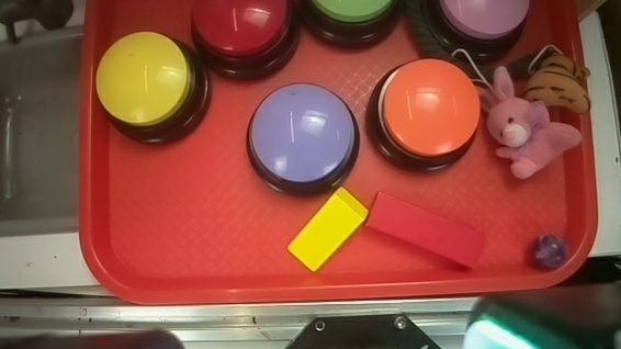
The breadth of the red block is about 2.7 cm.
Looking through the camera, the red block is about 27.4 cm away.
Measured along its longest side, the red block is about 9.1 cm.
The tray lies at roughly 28.3 cm from the camera.
